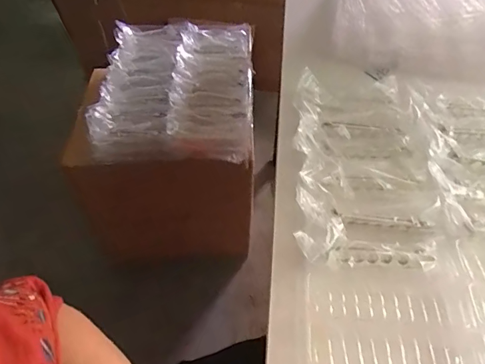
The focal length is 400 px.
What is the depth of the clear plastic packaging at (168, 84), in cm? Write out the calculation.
Endpoints: (84, 115), (253, 115)
True span ≈ 41.2 cm
Span in pixels = 253 − 84 = 169 px
Depth = focal length × true span / span in pixels = 400 × 41.2 / 169 = 97.5 cm
